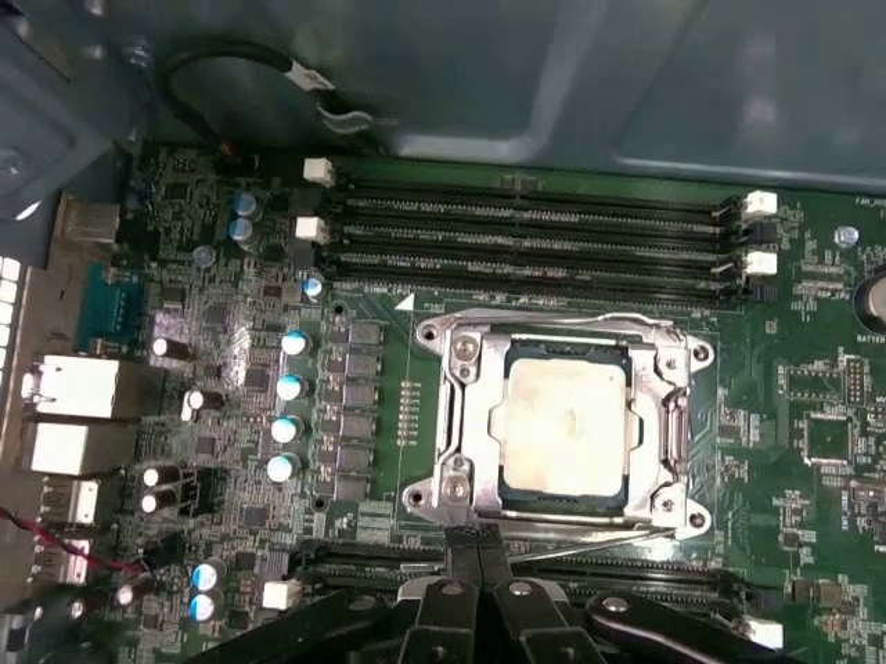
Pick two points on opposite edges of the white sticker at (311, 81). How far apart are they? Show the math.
Actual span: about 1.1 cm
Edges: (290, 70), (327, 89)
Span in the image = sqrt((327 - 290)^2 + (89 - 70)^2) = 42 px
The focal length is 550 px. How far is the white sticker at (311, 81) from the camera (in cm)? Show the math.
Depth = focal length * actual span / span in the image = 550 * 1.1 / 42 = 14.4 cm
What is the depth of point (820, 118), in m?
0.157
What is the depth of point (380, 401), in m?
0.188
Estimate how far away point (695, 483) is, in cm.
18.5
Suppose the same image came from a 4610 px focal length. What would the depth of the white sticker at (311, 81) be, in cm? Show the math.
Depth = focal length * actual span / span in the image = 4610 * 1.1 / 42 = 120.7 cm
